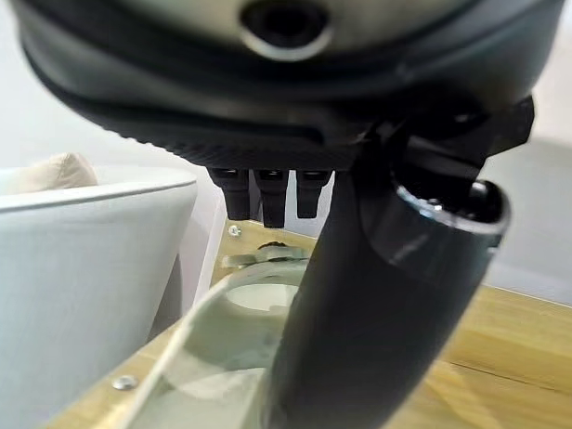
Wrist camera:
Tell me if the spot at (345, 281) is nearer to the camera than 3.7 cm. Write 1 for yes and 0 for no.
0

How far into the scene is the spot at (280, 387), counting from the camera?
8.7 cm

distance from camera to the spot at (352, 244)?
6.0 cm

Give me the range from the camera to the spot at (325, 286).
6.8 cm

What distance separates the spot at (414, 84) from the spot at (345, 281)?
4.1 cm

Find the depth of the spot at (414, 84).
4.7 cm

